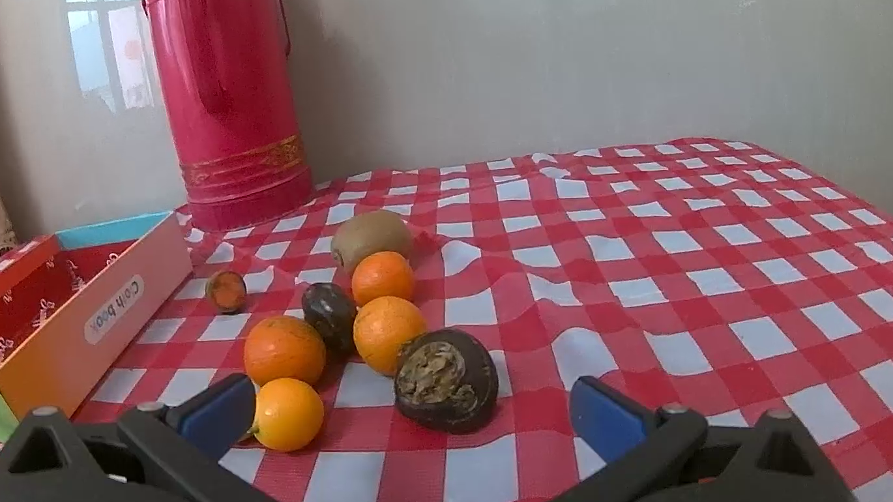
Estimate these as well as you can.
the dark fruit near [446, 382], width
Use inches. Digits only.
1.7

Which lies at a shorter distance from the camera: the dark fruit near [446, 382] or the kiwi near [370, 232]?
dark fruit

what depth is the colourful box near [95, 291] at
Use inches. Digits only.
10.7

